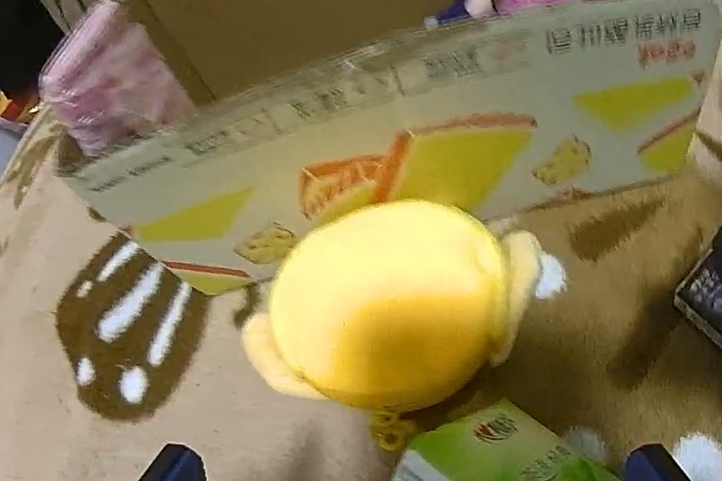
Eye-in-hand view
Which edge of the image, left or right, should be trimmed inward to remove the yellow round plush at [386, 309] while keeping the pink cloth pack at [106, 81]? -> Right
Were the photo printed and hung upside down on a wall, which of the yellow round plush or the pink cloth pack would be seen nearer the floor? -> The pink cloth pack
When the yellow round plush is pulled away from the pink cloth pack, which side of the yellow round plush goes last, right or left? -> Left
